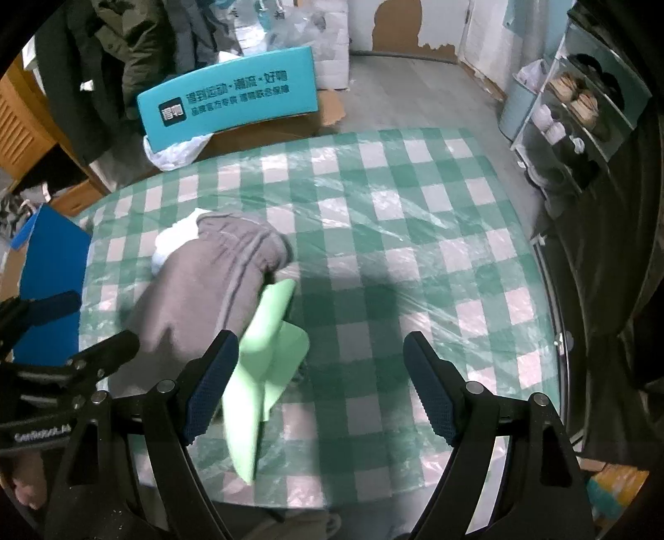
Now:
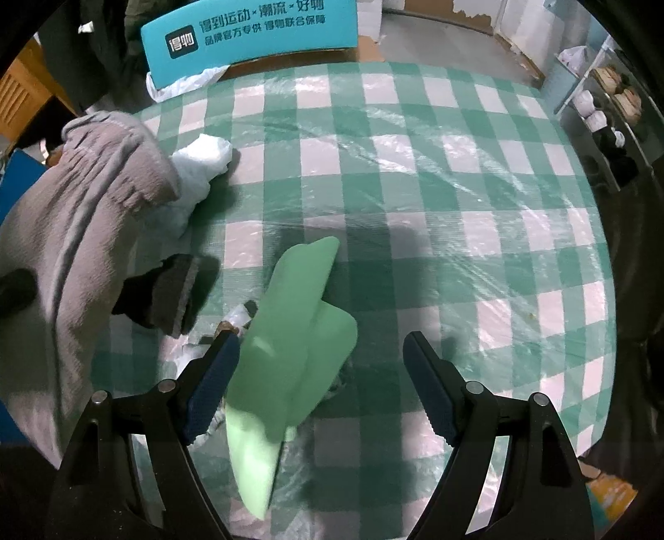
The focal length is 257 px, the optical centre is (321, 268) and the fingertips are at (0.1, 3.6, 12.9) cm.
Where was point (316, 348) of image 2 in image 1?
[279, 352]
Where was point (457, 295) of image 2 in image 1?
[383, 312]
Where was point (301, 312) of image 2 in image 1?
[267, 327]
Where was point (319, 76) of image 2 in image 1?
[279, 154]
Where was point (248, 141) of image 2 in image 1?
[230, 210]
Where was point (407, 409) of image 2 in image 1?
[349, 396]
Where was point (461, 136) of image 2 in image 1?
[387, 191]
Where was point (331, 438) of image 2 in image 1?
[298, 418]
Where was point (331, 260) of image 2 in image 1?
[290, 294]
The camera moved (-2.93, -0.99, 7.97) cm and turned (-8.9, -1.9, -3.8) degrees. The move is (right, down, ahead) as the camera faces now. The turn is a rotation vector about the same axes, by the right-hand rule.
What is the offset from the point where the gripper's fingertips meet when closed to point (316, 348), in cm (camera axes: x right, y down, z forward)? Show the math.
Same point in image 1: (279, 352)
Lens distortion: small
With the camera's turn undone = (279, 352) rotated by (8.9, 1.9, 3.8) degrees = (285, 307)
Shift in y = 307 − 348 = -41 px
Pixels from centre = 307 − 268 = 39 px
Depth = (focal length × move down − pixels from centre × move ahead) / shift = (257 × (-0.99) − 39 × 7.97) / (-41) = (-254.43 − 310.83) / (-41) = -565.26 / (-41) = 13.8 cm
Right of the camera = (x − centre x) × depth / focal length = (316 − 321) × 13.8 / 257 = -0.3 cm
Down from the camera = (y − centre y) × depth / focal length = (348 − 268) × 13.8 / 257 = 4.3 cm
From the fingertips = (right, down, depth) − fingertips = (-0.3, 4.3, 13.8) − (0.1, 3.6, 12.9) = (-0.4, 0.7, 0.9) cm
Would the fingertips close on that exact spot? maybe
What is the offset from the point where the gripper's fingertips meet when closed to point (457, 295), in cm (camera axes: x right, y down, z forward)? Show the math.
Same point in image 1: (383, 312)
Lens distortion: too large to triangulate
Estimated depth ≈ 15.8 cm
Right of the camera ≈ 9.3 cm
Down from the camera ≈ 1.8 cm
From the fingertips = (right, down, depth) − fingertips = (9.3, 1.8, 15.8) − (0.1, 3.6, 12.9) = (9.2, -1.8, 2.9) cm
Would the fingertips close on that exact spot? no
